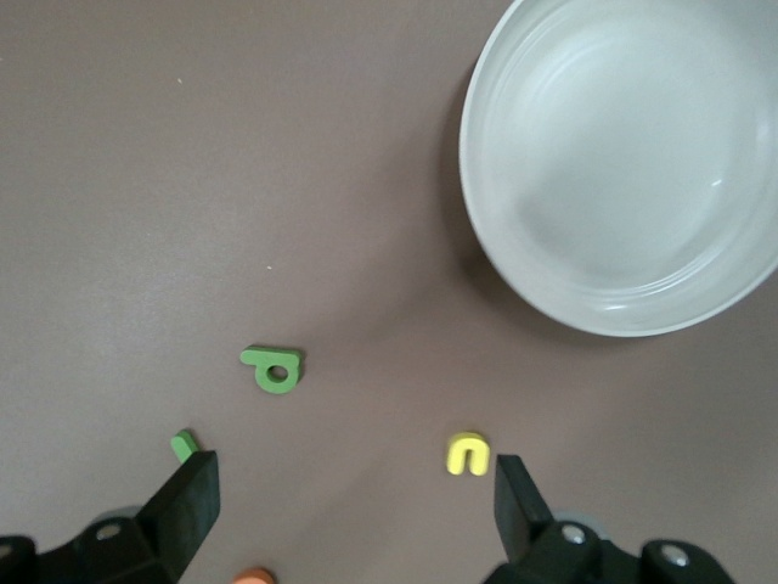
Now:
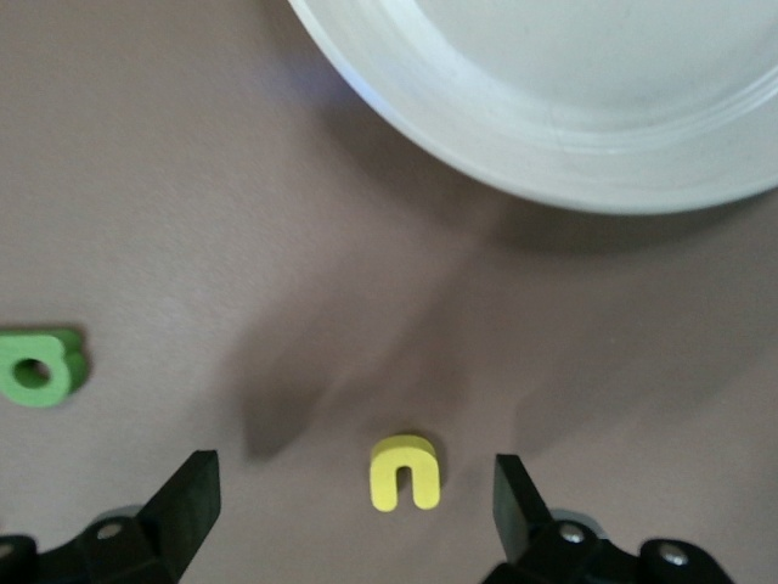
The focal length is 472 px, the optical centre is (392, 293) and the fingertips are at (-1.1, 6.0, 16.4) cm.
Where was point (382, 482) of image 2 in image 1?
[456, 457]
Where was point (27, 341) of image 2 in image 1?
[280, 355]
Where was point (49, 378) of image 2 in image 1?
[286, 378]
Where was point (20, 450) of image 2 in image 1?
[266, 418]
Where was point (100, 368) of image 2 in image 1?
[310, 374]
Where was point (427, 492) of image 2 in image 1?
[480, 465]
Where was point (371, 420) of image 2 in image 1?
[452, 421]
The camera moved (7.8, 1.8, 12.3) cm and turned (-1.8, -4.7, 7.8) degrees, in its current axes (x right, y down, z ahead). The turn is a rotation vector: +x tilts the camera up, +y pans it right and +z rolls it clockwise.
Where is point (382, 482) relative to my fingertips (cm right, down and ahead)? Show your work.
In image 1: (456, 457)
Lens distortion: small
Without the rotation = (456, 457) rotated by (1.8, 4.7, -7.8) degrees = (516, 430)
Shift in x = 516 − 382 = 134 px
Pixels from centre = 516 − 392 = 124 px
Depth = (focal length × move right − pixels from centre × move ahead) / shift = (472 × 7.8 − 124 × 12.3) / 134 = (3681.6 − 1525.2) / 134 = 2156.4 / 134 = 16.1 cm
Right of the camera = (x − centre x) × depth / focal length = (382 − 392) × 16.1 / 472 = -0.3 cm
Down from the camera = (y − centre y) × depth / focal length = (482 − 293) × 16.1 / 472 = 6.4 cm
From the fingertips = (right, down, depth) − fingertips = (-0.3, 6.4, 16.1) − (-1.1, 6.0, 16.4) = (0.8, 0.4, -0.3) cm
Is that point where the fingertips would close? yes
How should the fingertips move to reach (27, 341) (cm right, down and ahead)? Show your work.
In image 1: (280, 355)
Lens distortion: small
Without the rotation = (280, 355) rotated by (1.8, 4.7, -7.8) degrees = (329, 351)
Shift in x = 329 − 27 = 302 px
Pixels from centre = 329 − 392 = -63 px
Depth = (focal length × move right − pixels from centre × move ahead) / shift = (472 × 7.8 − (-63) × 12.3) / 302 = (3681.6 − (-774.9)) / 302 = 4456.5 / 302 = 14.8 cm
Right of the camera ≈ -11.6 cm
Down from the camera ≈ 1.5 cm
From the fingertips = (right, down, depth) − fingertips = (-11.6, 1.5, 14.8) − (-1.1, 6.0, 16.4) = (-10.5, -4.5, -1.6) cm
Is that point where the fingertips would close? no
